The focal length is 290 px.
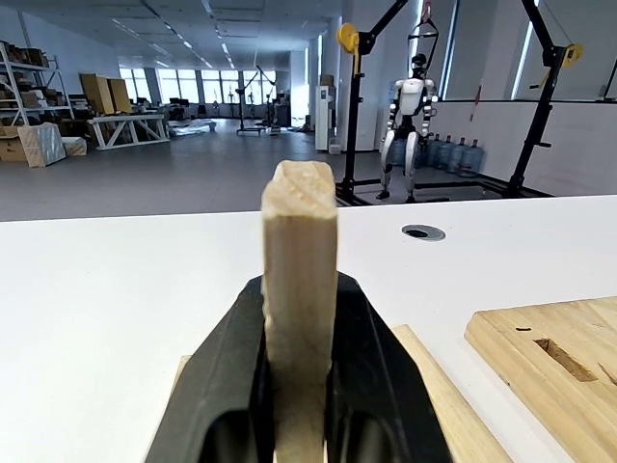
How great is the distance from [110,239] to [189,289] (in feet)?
0.611

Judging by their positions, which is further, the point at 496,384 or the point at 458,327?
the point at 458,327

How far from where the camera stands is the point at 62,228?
42.6 cm

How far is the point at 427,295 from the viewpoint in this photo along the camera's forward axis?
28.8 centimetres

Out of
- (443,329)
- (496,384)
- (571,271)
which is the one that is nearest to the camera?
(496,384)

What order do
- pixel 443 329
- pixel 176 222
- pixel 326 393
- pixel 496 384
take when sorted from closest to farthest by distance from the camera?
1. pixel 326 393
2. pixel 496 384
3. pixel 443 329
4. pixel 176 222

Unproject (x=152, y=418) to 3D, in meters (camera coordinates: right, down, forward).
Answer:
(-0.093, 0.099, 0.176)

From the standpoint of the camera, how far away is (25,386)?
192 millimetres

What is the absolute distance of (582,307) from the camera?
0.752 ft

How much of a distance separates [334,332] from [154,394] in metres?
0.181

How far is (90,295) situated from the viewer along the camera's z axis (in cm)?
28.4

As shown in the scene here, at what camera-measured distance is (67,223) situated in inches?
17.37

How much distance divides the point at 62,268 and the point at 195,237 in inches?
5.81

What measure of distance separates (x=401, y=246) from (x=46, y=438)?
36.9 centimetres

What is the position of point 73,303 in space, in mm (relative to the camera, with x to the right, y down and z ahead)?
(-218, 47, 273)

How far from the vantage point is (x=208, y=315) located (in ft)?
0.851

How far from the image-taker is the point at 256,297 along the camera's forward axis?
0.240ft

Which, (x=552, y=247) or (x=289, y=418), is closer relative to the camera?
(x=289, y=418)

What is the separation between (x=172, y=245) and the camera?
1.263 ft

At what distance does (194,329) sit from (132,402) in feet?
0.225

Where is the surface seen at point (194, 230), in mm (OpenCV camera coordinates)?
(-167, -33, 429)

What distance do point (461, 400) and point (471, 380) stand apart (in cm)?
4.5

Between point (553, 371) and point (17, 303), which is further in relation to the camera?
point (17, 303)
